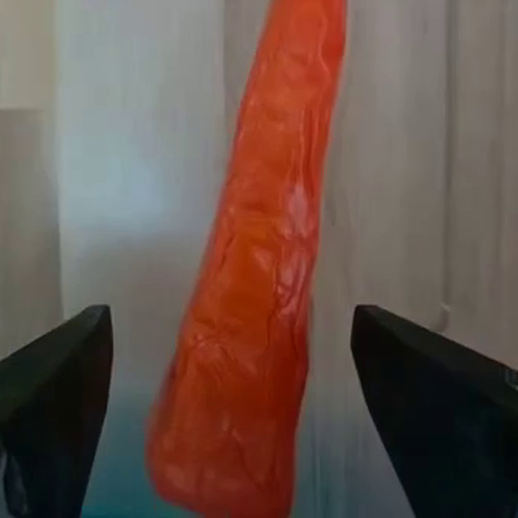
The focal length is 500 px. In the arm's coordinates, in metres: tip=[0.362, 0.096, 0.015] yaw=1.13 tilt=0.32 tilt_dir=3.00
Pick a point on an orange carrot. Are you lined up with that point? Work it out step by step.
Orange carrot: pixel (262, 255)
Going straight down, the gripper lands at: (232, 332)
Gap right in the image ≈ 0.006 m
Gap up in the image ≈ 0.018 m
Image right, in the arm's axes = (cos(yaw), sin(yaw)) = (cos(1.13), sin(1.13)) = (0.427, 0.904)
Image up, in the arm's axes = (-sin(yaw), cos(yaw)) = (-0.904, 0.427)
Move = gap right · image right + gap up · image up = 0.006 · (0.427, 0.904) + 0.018 · (-0.904, 0.427) = (-0.014, 0.013) m
Goal = tip + move = (0.362, 0.096) + (-0.014, 0.013) = (0.348, 0.109) m
Distance to move = √((-0.014)² + 0.013²) = 0.019 m
Lined up (within 0.02 m)? 0.019 < 0.02, so yes
